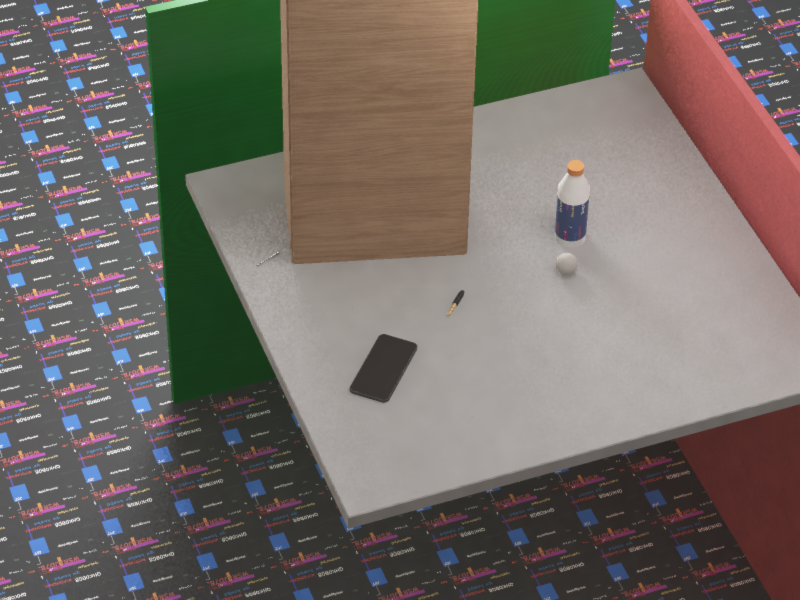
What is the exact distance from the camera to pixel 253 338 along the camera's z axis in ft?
18.118

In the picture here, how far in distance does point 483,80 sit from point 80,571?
4.147ft

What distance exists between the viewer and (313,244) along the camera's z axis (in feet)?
15.492

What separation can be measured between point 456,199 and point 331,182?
0.229m

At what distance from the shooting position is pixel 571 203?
4718 mm

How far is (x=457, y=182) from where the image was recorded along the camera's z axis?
4.650 meters

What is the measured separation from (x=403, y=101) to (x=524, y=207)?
457mm

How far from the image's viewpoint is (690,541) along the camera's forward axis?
532.1 cm

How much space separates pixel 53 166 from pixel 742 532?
6.129 feet

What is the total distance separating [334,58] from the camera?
14.523ft

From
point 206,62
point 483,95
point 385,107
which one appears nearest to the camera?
point 385,107

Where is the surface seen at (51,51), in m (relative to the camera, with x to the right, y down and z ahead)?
(-0.846, -0.603, 6.402)

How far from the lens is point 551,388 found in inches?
178.75

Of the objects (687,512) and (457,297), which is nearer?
(457,297)

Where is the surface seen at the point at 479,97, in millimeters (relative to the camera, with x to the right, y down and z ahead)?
(159, -406, 5286)

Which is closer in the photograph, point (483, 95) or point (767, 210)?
point (767, 210)

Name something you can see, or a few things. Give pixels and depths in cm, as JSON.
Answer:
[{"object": "phone", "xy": [383, 368], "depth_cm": 455.7}, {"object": "ball", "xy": [566, 263], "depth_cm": 471.3}]

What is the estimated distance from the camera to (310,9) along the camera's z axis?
4.349 metres
